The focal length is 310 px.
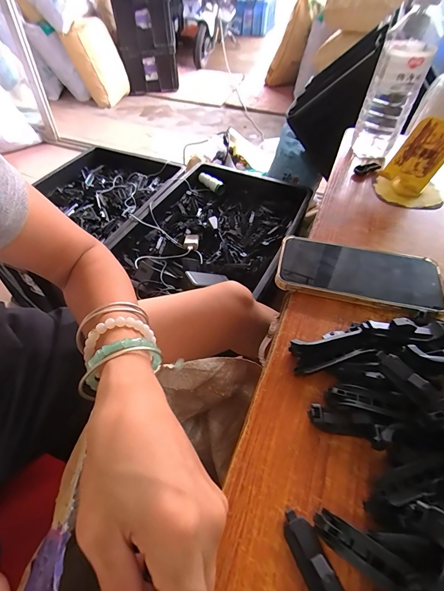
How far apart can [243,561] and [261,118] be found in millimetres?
2421

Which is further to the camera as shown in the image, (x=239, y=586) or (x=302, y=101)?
(x=302, y=101)

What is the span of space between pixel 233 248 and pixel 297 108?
0.485 meters

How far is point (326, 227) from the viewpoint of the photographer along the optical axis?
426mm

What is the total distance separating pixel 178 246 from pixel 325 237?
52.8 centimetres

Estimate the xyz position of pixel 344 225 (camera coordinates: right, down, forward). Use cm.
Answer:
(16.0, -9.4, 42.5)

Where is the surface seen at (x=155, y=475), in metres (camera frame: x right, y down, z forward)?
(-0.030, 0.081, 0.143)

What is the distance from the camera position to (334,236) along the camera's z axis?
16.42 inches

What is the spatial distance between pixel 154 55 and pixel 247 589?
2.855 meters

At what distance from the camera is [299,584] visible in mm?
201

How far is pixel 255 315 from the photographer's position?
47.1 cm

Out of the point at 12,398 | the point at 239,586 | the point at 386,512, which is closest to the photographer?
the point at 239,586

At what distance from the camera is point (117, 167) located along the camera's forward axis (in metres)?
1.132

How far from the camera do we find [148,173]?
1.095 metres

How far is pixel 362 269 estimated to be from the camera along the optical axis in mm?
361

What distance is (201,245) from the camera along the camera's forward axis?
0.889m

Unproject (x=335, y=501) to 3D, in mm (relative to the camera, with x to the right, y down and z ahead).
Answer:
(78, 143, 230)

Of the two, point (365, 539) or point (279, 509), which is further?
point (279, 509)

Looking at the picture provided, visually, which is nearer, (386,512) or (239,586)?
(239,586)

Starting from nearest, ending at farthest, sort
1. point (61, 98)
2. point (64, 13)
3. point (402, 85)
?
point (402, 85) < point (64, 13) < point (61, 98)

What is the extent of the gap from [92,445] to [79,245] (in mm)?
198

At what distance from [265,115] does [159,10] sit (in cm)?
103.3

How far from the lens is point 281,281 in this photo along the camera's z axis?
34.4cm
